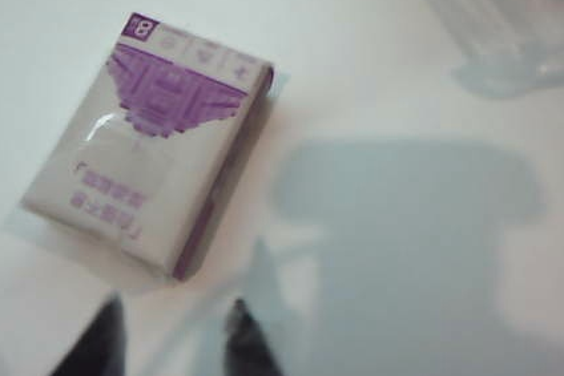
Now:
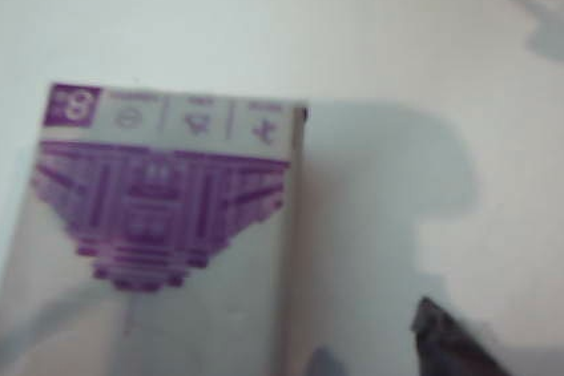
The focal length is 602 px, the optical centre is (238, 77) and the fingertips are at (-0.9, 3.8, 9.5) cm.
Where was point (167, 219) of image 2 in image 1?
[170, 103]
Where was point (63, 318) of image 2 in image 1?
[104, 134]
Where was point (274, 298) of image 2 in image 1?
[214, 161]
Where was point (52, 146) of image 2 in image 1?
[122, 47]
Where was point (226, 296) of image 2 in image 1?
[189, 151]
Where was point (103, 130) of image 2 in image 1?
[151, 46]
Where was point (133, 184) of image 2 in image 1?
[158, 79]
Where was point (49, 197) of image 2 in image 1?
[113, 72]
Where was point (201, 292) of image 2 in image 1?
[176, 145]
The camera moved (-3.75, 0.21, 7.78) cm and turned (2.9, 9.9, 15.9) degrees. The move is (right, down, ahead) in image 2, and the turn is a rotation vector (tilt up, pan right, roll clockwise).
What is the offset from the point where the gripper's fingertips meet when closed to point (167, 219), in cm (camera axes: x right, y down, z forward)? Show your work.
Same point in image 1: (170, 103)
Lens distortion: small
Without the rotation = (170, 103) rotated by (-2.9, -9.9, -15.9) degrees = (77, 168)
Disparity in x = 77 − 167 = -90 px
Pixels from centre = 77 − 238 = -161 px
Depth = (focal length × move right − pixels from centre × move ahead) / disparity = (602 × (-3.75) − (-161) × 7.78) / (-90) = (-2257.5 − (-1252.58)) / (-90) = -1004.92 / (-90) = 11.2 cm
Right of the camera = (x − centre x) × depth / focal length = (167 − 238) × 11.2 / 602 = -1.3 cm
Down from the camera = (y − centre y) × depth / focal length = (219 − 77) × 11.2 / 602 = 2.6 cm
Offset = (right, down, depth) − fingertips = (-1.3, 2.6, 11.2) − (-0.9, 3.8, 9.5) = (-0.4, -1.2, 1.7) cm
Is that point where the fingertips would close? no
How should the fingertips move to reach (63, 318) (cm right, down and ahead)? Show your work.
Same point in image 1: (104, 134)
Lens distortion: small
Without the rotation = (104, 134) rotated by (-2.9, -9.9, -15.9) degrees = (16, 220)
Disparity in y = 220 − 318 = -98 px
Pixels from centre = 220 − 77 = 143 px
Depth = (focal length × move down − pixels from centre × move ahead) / disparity = (602 × 0.21 − 143 × 7.78) / (-98) = (126.42 − 1112.54) / (-98) = -986.12 / (-98) = 10.1 cm
Right of the camera = (x − centre x) × depth / focal length = (63 − 238) × 10.1 / 602 = -2.9 cm
Down from the camera = (y − centre y) × depth / focal length = (318 − 77) × 10.1 / 602 = 4.0 cm
Offset = (right, down, depth) − fingertips = (-2.9, 4.0, 10.1) − (-0.9, 3.8, 9.5) = (-2.0, 0.2, 0.6) cm
Is that point where the fingertips would close? yes
